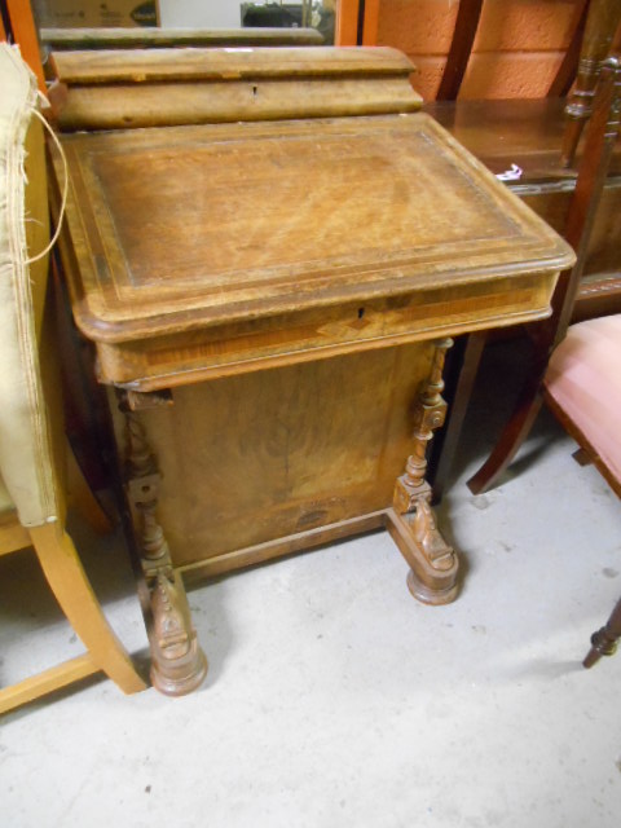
Input: From the viewpoint of this shot, is the desk lid under 200 centimetres away?
Output: yep
Input: From this vantage point, how far off is the surface at [282, 287], in cm? Tell me briefly.
Output: The camera is 101.5 centimetres from the surface at [282, 287].
Input: Measure how far the surface at [384, 313] and the desk lid located at [282, 219] are from each other. Use cm. Tell me briefly.
Output: Straight line: 16.1 centimetres.
Input: Find the real distance, not the image one, between the surface at [282, 287] and the surface at [168, 247]. Use cm. Tell me briefly.
Output: Around 13.5 centimetres.
Input: the depth at the surface at [168, 247], in cm? Tell me briefly.
Output: It's about 104.8 centimetres away.
Input: Check whether the distance from the camera to the surface at [384, 313] is below 56 centimetres.
Output: nope
Input: Find the depth of the surface at [445, 223]. Use cm. Tell me briefly.
Output: The depth is 112.9 centimetres.
